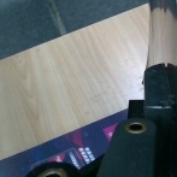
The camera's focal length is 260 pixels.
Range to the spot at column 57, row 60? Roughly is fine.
The camera is 48cm from the spot at column 57, row 60.

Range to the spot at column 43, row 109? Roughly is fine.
The camera is 44cm from the spot at column 43, row 109.

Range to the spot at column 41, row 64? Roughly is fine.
The camera is 48cm from the spot at column 41, row 64.

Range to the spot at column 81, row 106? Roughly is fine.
The camera is 42cm from the spot at column 81, row 106.

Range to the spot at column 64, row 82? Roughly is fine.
The camera is 45cm from the spot at column 64, row 82.

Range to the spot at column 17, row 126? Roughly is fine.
The camera is 43cm from the spot at column 17, row 126.

